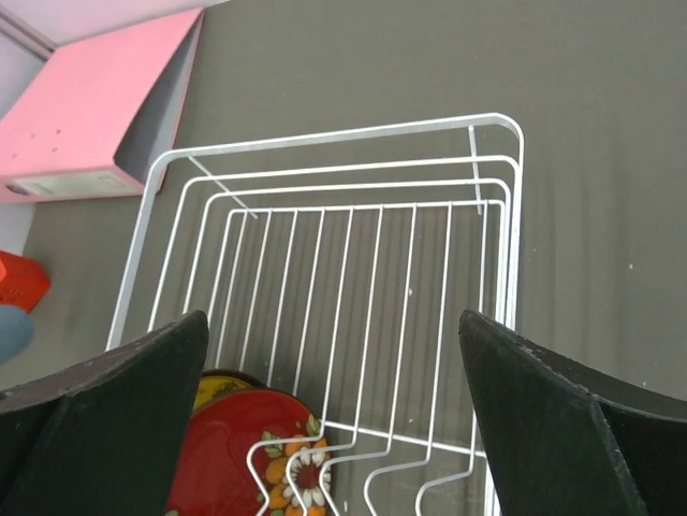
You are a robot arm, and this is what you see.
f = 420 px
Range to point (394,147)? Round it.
42cm.

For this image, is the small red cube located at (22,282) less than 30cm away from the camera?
No.

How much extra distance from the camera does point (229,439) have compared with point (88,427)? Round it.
22cm.

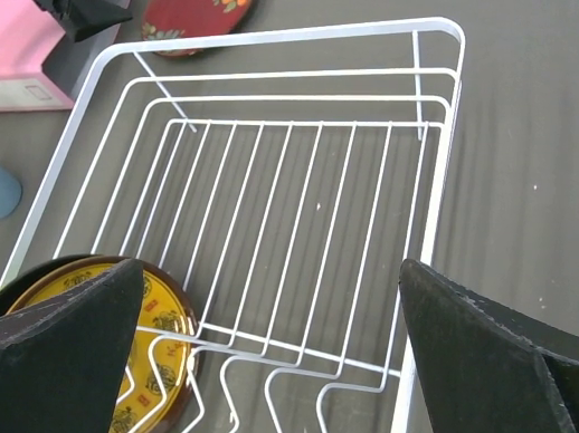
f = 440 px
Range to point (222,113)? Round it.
46cm.

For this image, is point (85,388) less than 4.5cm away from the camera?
No.

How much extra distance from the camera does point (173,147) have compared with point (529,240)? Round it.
15cm.

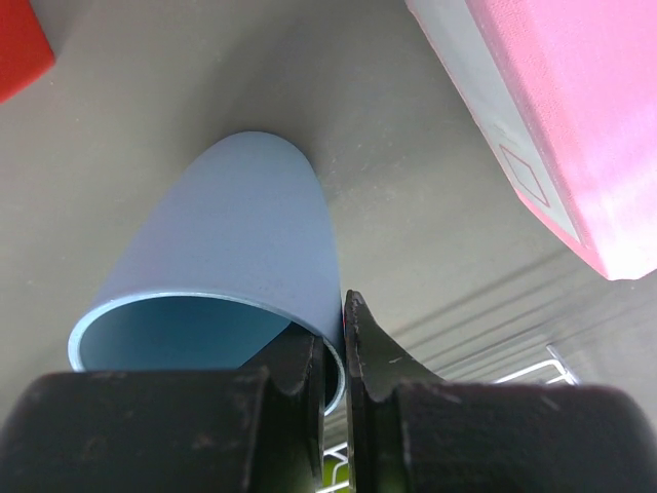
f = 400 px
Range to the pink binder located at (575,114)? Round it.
10cm.

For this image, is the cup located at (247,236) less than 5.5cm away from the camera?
No.

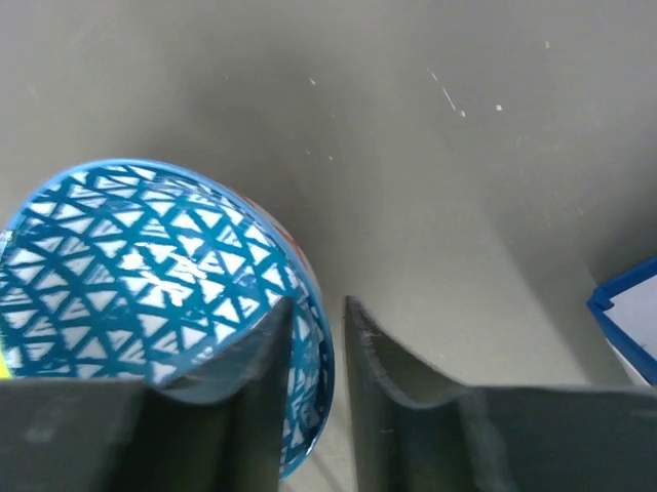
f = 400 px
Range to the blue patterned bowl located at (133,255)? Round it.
15cm.

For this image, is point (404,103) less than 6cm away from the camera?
No.

